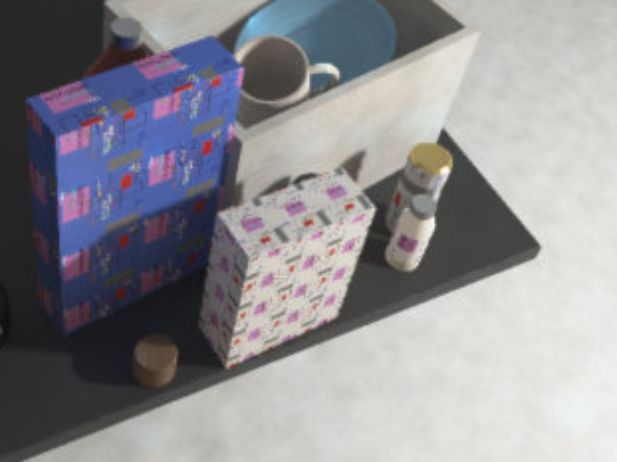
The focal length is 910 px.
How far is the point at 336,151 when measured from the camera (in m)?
1.092

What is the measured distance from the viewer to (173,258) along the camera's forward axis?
1039 mm

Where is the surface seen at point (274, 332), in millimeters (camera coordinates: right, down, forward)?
(-37, 111, 1019)

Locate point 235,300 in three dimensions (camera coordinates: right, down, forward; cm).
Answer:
(-7.4, 7.0, 92.8)

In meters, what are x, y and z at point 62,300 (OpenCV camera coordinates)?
(-0.256, 0.071, 0.953)

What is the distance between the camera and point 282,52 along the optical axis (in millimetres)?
1036

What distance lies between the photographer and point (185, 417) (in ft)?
5.456

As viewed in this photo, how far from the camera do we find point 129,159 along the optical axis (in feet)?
2.803

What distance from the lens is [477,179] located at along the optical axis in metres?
1.277

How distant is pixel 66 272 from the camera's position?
0.921 meters

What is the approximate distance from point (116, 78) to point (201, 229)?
0.831 feet

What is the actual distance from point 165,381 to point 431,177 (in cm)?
38.9

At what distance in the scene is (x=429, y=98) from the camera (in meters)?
1.165

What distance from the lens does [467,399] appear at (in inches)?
70.56
